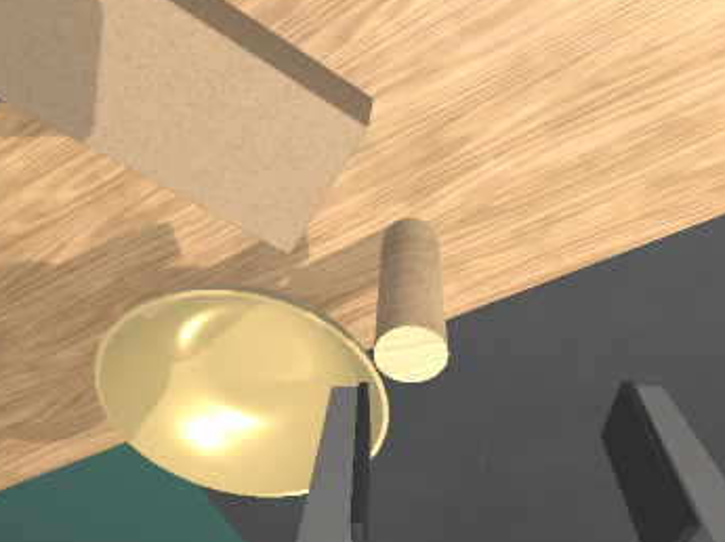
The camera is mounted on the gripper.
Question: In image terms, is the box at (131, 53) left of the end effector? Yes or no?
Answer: Yes.

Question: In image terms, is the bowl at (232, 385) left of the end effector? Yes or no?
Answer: Yes.

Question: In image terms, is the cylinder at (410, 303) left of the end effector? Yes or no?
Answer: Yes.

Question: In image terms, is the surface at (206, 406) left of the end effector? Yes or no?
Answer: Yes.

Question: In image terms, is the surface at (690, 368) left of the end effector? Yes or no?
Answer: No.

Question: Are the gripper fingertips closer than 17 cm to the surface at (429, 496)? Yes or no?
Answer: No.

